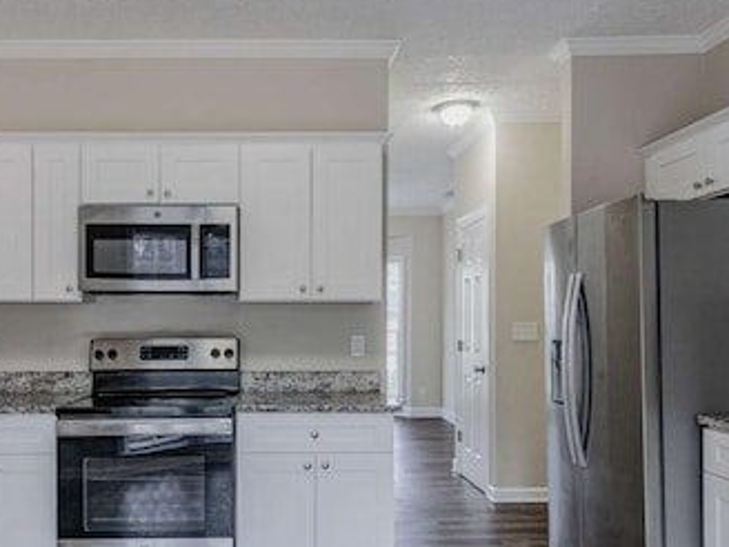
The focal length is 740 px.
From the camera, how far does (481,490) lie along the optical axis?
18.2 feet

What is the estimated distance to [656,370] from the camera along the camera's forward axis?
9.82 feet

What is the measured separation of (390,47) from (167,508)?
2.57m

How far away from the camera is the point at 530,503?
514cm

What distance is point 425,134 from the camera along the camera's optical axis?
5.90 m

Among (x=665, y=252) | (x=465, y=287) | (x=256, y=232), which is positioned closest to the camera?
(x=665, y=252)

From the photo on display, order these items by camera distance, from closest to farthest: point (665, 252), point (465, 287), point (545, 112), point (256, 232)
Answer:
point (665, 252) → point (256, 232) → point (545, 112) → point (465, 287)

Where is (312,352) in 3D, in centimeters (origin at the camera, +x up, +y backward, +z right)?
(-42, -387, -28)

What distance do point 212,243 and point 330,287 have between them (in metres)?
0.61

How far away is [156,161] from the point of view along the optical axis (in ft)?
11.6

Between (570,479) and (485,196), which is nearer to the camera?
(570,479)

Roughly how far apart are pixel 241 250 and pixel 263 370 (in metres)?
0.68

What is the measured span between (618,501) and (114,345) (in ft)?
8.16

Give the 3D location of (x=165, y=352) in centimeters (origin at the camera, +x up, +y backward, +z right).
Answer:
(-41, -367, -102)

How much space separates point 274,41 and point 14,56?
1.37 meters

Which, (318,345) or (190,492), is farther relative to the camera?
(318,345)

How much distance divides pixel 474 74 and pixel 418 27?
0.82 meters

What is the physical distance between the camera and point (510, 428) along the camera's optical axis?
17.1ft

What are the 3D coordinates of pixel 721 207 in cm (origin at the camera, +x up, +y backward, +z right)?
(25, -306, 140)

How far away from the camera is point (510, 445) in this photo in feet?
17.0

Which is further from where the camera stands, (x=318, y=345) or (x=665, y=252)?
(x=318, y=345)

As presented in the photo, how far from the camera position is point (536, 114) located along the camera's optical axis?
5292 mm

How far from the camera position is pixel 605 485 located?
10.7ft
